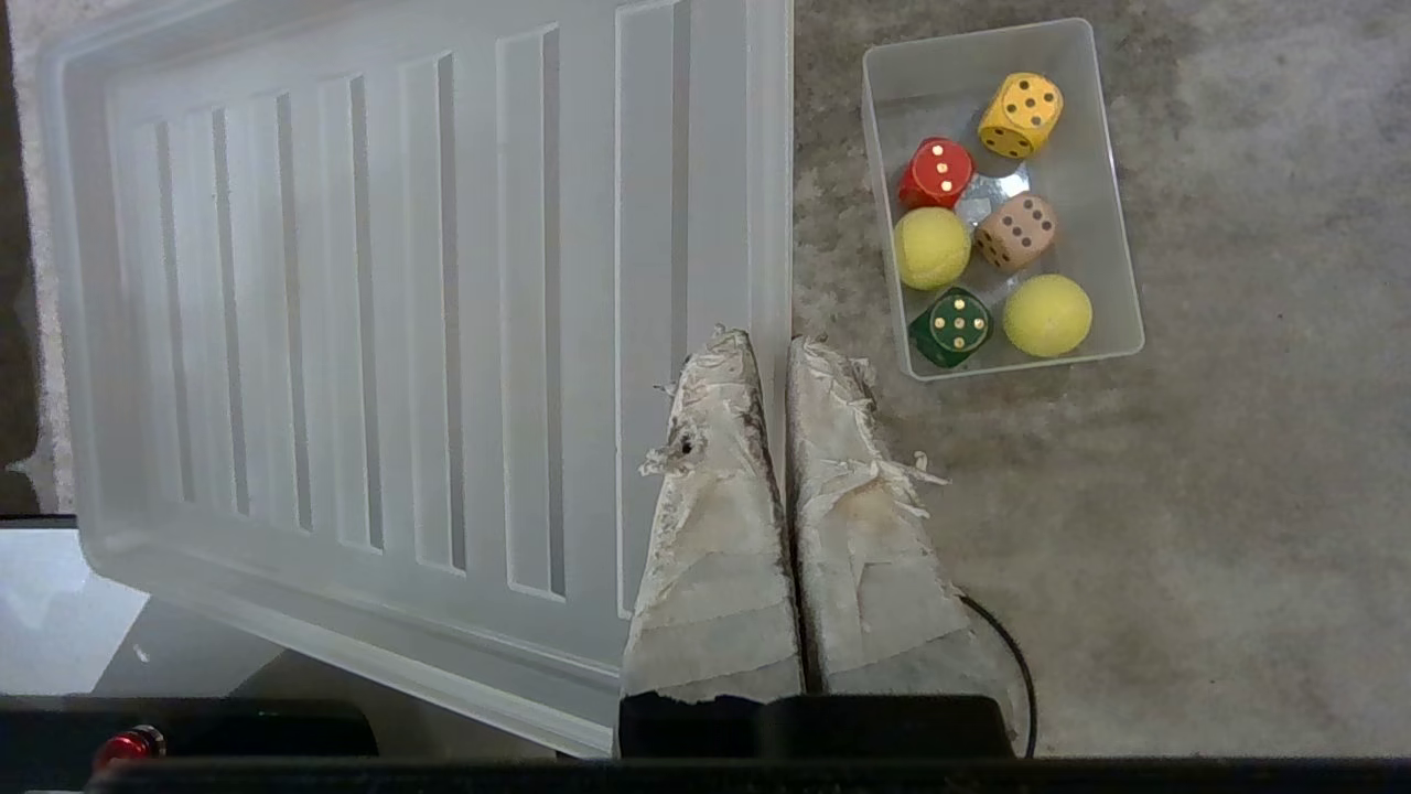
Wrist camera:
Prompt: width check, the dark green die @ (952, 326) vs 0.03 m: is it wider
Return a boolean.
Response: True

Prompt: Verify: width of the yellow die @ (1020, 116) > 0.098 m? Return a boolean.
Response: False

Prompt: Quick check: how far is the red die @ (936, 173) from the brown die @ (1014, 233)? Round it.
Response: 0.08 m

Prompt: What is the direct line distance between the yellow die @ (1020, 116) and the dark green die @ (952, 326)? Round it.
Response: 0.18 m

